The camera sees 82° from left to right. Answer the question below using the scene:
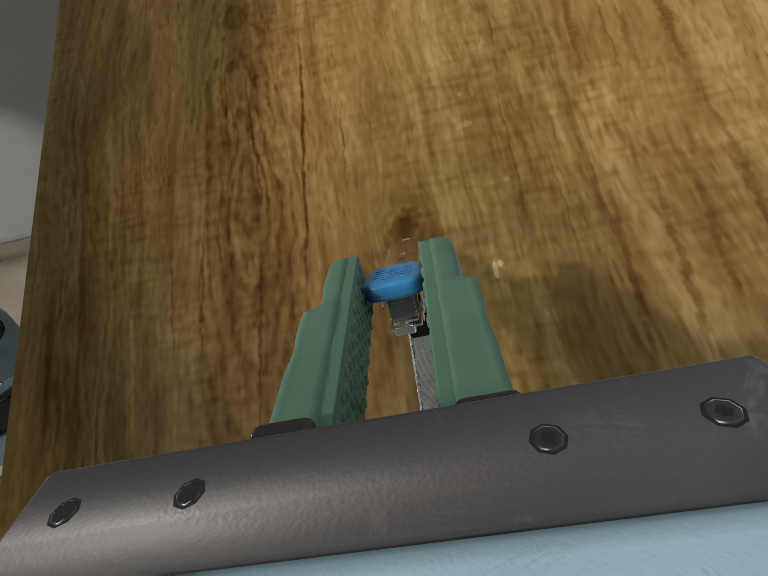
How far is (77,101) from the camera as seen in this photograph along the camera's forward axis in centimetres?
33.0

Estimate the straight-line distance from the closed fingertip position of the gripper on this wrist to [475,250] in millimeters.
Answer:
96

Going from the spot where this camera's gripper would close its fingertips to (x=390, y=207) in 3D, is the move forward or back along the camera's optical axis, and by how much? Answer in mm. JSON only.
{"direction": "forward", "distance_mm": 101}

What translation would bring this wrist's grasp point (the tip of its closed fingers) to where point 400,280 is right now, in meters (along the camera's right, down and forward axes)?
(0.001, 0.003, -0.018)

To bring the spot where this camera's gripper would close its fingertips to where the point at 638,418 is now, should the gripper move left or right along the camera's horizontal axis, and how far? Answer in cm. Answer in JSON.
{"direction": "right", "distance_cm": 2.8}

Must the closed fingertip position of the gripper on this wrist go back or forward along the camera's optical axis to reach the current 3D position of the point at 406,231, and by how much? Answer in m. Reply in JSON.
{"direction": "forward", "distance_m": 0.095}

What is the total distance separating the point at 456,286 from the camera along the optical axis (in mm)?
115

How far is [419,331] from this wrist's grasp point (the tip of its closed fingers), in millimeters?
62

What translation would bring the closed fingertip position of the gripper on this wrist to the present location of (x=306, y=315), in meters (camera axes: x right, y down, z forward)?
(-0.025, 0.013, -0.030)

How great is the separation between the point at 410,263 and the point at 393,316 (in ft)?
0.06

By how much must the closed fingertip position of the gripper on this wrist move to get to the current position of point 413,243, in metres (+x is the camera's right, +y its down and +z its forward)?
(0.010, -0.017, 0.064)

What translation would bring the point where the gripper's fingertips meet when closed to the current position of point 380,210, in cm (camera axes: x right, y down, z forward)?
(-0.6, -3.9, 10.2)

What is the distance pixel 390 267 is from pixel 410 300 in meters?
0.01

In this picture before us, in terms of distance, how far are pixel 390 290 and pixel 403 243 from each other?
3.63 inches

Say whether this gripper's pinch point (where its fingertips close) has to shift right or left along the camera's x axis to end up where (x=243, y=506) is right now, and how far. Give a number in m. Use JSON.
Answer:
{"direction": "left", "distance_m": 0.023}

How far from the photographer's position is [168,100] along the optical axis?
0.31 meters

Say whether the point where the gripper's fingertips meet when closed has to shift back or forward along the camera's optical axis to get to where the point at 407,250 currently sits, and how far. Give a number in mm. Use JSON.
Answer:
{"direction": "forward", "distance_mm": 51}

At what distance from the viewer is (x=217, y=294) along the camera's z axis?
259 millimetres

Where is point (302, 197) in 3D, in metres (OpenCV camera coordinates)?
(-0.049, -0.054, 0.267)

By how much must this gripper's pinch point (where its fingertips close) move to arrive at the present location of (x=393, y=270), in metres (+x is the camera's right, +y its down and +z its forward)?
(-0.001, -0.001, -0.006)
